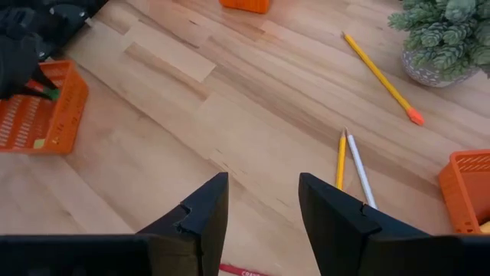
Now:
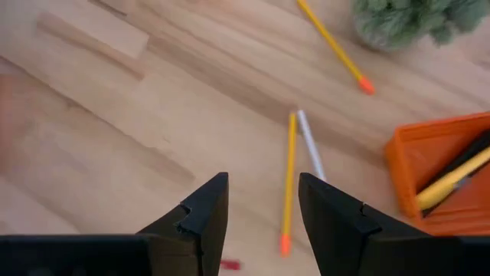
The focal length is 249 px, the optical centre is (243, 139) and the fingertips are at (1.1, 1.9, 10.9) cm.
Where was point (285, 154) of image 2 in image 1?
[334, 175]
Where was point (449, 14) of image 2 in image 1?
out of view
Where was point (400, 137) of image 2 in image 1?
[456, 162]
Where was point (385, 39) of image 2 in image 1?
[436, 74]
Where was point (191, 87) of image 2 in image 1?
[248, 109]
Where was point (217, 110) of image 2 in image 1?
[271, 130]
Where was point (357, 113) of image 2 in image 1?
[407, 142]
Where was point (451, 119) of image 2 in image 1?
out of view
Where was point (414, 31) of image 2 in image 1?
[467, 66]
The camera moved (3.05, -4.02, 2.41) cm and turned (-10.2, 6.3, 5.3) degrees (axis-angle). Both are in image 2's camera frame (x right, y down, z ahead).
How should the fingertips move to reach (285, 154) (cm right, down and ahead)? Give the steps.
Match in image 1: (334, 175)
Lens distortion: small
Corrected for the turn = (334, 175) rotated by (10.2, -6.3, -5.3) degrees = (304, 123)
Disparity in y = 123 - 154 = -31 px
Pixels from centre = 123 - 139 = -16 px
Depth = (focal length * move down - pixels from centre * move ahead) / disparity = (249 * (-4.02) - (-16) * 2.41) / (-31) = (-1000.98 - (-38.56)) / (-31) = -962.42 / (-31) = 31.0 cm
Right of the camera = (x - centre x) * depth / focal length = (285 - 243) * 31.0 / 249 = 5.2 cm
Down from the camera = (y - centre y) * depth / focal length = (154 - 139) * 31.0 / 249 = 1.9 cm
From the fingertips = (right, down, depth) - fingertips = (5.2, 1.9, 31.0) - (1.1, 1.9, 10.9) = (4.1, 0.0, 20.1) cm
Is that point where the fingertips would close? no
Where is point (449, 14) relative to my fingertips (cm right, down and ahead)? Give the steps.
Match in image 1: out of view, so can't triangulate
Depth by eye: about 22.4 cm
Right of the camera: about 18.7 cm
Down from the camera: about -11.3 cm
From the fingertips = (right, down, depth) - fingertips = (18.7, -11.3, 22.4) - (1.1, 1.9, 10.9) = (17.6, -13.2, 11.5) cm
Is that point where the fingertips would close? no
